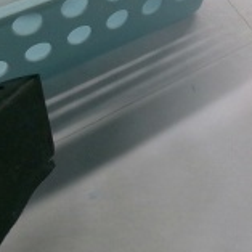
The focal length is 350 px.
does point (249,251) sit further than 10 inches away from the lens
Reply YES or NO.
NO
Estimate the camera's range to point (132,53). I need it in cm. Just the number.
14.9
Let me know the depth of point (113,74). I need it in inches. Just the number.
5.7
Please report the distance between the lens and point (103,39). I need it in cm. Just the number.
13.8
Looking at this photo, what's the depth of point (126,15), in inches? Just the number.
5.1
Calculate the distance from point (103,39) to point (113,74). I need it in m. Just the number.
0.015
